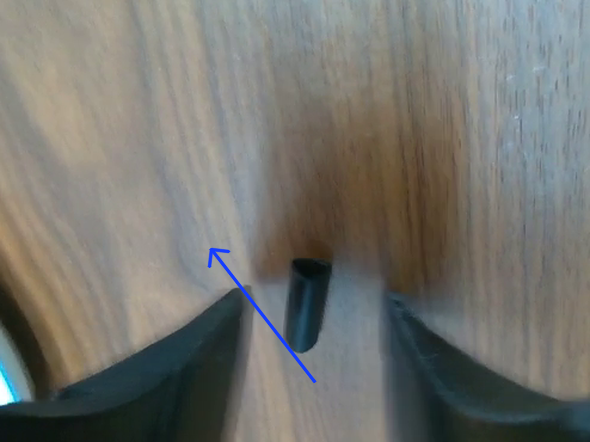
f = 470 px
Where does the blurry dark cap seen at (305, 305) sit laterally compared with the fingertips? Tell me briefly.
Estimate: 3 millimetres left.
